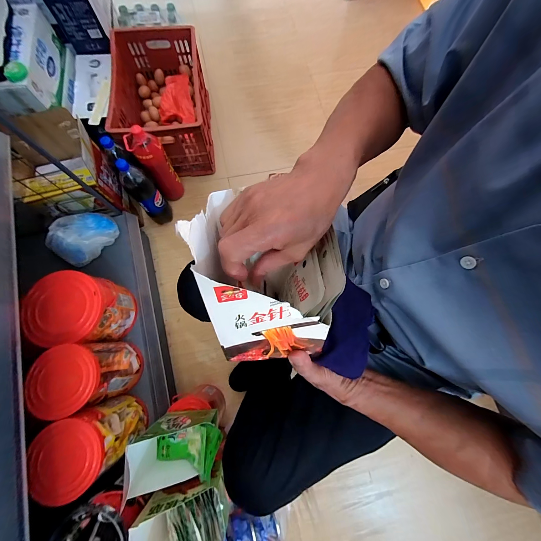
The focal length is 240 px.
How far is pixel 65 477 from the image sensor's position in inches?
16.53

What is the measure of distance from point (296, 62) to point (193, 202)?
904mm

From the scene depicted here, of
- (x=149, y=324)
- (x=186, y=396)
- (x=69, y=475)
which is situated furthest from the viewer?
(x=149, y=324)

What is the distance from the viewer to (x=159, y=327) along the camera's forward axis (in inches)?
30.92

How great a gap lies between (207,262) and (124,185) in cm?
67.4

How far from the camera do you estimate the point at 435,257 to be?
0.235 metres

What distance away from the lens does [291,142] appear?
3.494ft

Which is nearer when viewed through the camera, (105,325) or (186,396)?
(105,325)

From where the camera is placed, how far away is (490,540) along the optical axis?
69.1 cm

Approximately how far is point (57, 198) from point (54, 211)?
0.218 ft

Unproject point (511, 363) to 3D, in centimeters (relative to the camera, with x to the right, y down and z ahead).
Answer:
(18.6, 7.2, 18.4)

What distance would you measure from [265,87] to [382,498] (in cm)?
166.3

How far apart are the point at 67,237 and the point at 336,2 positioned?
5.601 feet

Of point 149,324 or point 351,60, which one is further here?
point 351,60

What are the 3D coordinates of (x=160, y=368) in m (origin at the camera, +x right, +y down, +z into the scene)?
(-0.336, 0.299, 0.729)

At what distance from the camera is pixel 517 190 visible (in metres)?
0.165

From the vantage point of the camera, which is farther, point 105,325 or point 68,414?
point 105,325

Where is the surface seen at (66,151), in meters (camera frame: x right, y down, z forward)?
(-0.625, -0.366, 0.729)

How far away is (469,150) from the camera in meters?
0.194

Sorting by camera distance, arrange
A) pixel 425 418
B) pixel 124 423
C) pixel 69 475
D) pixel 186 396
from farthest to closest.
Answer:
pixel 186 396 > pixel 124 423 > pixel 69 475 > pixel 425 418

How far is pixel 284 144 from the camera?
1.060m

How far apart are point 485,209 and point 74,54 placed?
127.3 centimetres

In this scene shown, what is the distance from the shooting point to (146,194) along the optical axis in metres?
0.769
